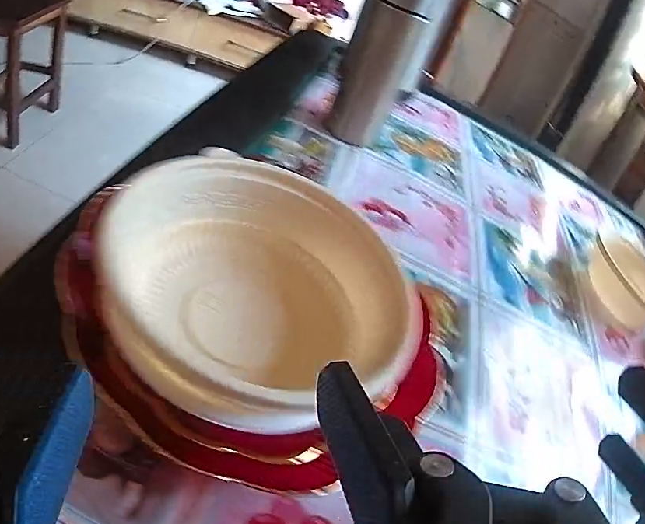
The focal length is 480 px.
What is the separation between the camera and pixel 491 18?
2.12 meters

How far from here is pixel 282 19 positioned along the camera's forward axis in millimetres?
2099

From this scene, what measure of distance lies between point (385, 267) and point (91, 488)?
175 millimetres

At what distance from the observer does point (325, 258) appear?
0.26 metres

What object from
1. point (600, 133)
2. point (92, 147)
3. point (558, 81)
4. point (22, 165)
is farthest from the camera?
point (558, 81)

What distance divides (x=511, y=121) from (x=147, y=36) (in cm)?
196.3

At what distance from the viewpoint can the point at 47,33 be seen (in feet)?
6.19

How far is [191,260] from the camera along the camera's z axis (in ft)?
0.79

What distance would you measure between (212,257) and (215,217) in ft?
0.07

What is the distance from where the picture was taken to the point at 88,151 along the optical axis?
146.1cm

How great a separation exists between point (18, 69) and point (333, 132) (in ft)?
4.20

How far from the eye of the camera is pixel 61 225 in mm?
273

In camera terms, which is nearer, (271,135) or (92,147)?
(271,135)

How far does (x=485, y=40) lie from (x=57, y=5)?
1.98 metres

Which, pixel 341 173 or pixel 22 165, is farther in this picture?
pixel 22 165

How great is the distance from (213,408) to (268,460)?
39 mm

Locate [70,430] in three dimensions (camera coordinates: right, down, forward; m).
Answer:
(-0.051, 0.036, 0.086)

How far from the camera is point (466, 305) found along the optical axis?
0.38 metres

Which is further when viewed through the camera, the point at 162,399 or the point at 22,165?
the point at 22,165

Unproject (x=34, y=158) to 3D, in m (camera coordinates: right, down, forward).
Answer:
(-0.926, -0.342, 1.336)

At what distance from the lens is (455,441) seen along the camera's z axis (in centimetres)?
28.1

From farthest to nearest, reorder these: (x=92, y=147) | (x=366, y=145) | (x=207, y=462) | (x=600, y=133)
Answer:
(x=600, y=133)
(x=92, y=147)
(x=366, y=145)
(x=207, y=462)

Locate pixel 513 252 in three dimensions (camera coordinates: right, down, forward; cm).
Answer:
(20.2, -0.9, 47.6)
